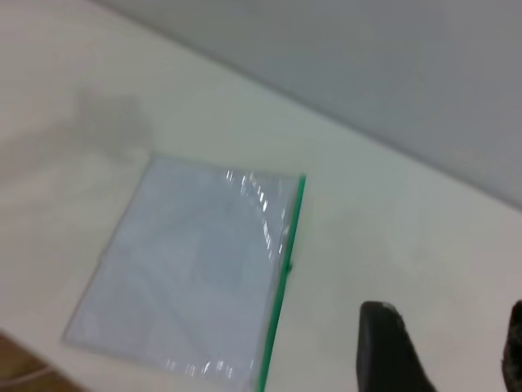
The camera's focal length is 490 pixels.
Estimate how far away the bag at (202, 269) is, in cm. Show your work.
Actual size: about 23.7 cm
Edge pixels: (105, 249), (283, 286)
Apparent size = sqrt((283 - 105)^2 + (286 - 249)^2) = 182 px
Distance = focal length * actual size / apparent size = 490 * 23.7 / 182 = 63.8 cm
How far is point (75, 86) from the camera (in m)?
0.816
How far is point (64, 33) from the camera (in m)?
0.888
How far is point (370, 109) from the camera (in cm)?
74.1
